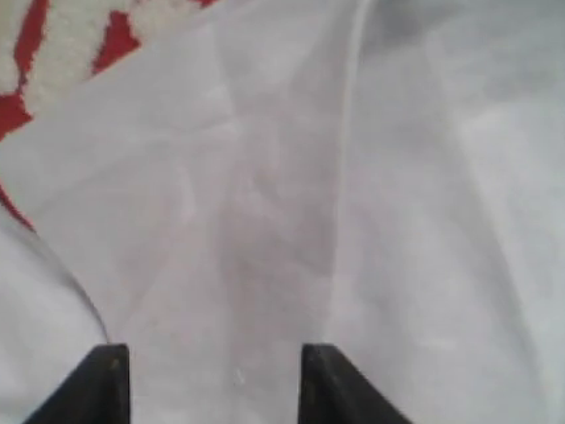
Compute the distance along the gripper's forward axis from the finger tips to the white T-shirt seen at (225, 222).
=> The white T-shirt seen at (225, 222): 0.048 m.
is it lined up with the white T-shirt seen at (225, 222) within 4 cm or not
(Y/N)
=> Y.
